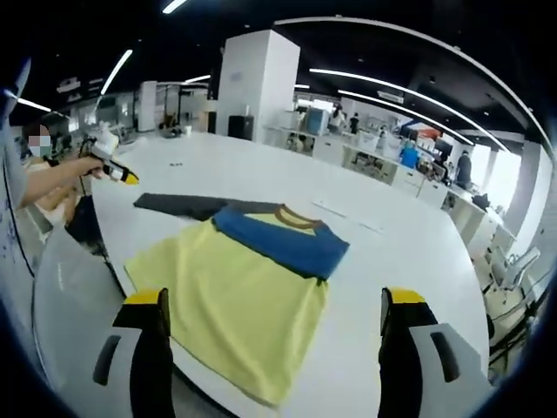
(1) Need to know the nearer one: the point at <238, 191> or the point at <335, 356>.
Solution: the point at <335, 356>
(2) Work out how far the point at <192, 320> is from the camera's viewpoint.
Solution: ~22.6 cm
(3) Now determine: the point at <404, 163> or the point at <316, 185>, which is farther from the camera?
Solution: the point at <404, 163>
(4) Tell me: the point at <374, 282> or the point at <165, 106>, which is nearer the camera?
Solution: the point at <374, 282>
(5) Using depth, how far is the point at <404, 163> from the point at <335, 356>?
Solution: ~251.7 cm
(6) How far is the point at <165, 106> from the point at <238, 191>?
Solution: ~709.6 cm
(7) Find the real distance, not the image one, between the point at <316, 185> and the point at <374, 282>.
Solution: ~50.3 cm
